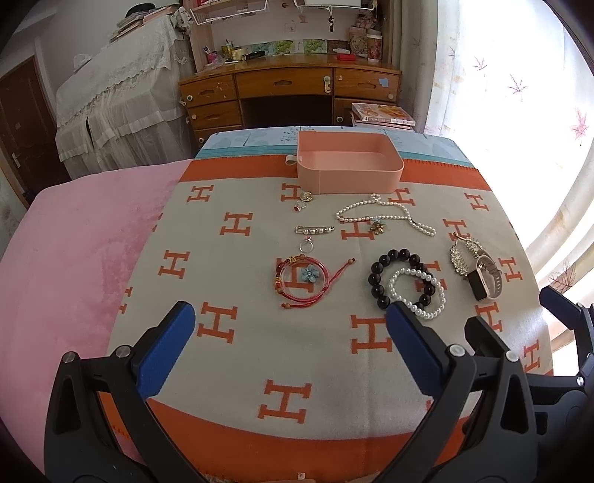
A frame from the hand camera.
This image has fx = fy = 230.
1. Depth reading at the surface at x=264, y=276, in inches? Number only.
10.9
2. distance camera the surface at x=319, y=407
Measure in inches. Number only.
7.0
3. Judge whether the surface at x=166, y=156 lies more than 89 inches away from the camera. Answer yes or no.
no
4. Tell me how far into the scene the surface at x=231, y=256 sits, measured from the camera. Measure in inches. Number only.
11.8
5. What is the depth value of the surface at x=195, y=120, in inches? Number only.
45.8
